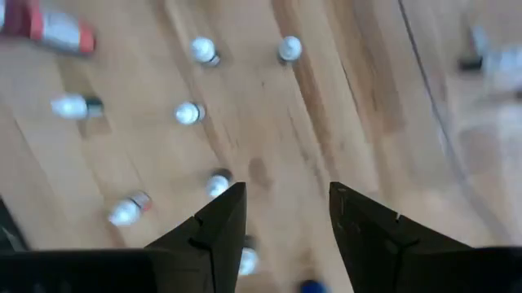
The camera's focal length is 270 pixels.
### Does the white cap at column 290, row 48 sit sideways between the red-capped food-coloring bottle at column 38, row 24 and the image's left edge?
no

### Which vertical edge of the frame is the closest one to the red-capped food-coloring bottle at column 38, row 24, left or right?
left

